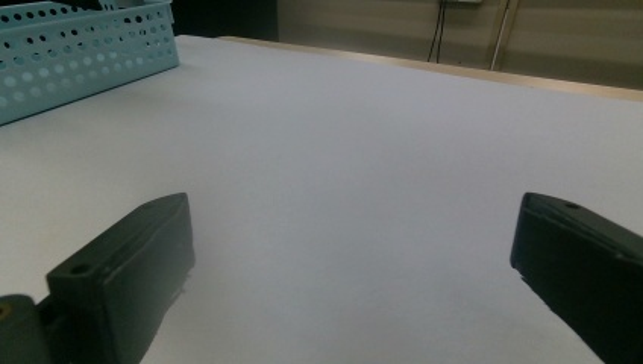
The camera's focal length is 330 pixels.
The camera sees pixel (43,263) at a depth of 18 centimetres.
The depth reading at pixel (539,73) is 126 centimetres.
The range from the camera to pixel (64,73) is 35 centimetres.
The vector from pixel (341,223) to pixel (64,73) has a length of 35 centimetres.
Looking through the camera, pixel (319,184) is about 23 centimetres away.
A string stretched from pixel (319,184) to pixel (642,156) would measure 24 centimetres.
